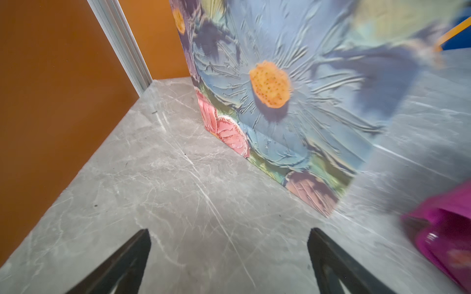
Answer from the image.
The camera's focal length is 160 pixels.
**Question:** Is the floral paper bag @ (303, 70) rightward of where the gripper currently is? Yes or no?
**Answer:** Yes.

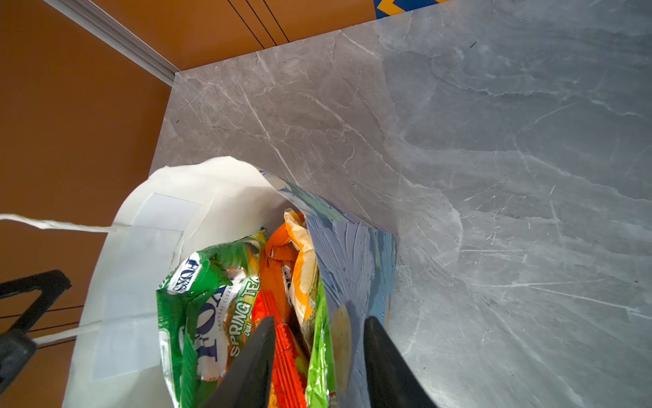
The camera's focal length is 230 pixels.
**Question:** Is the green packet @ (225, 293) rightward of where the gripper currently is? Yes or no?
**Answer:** No.

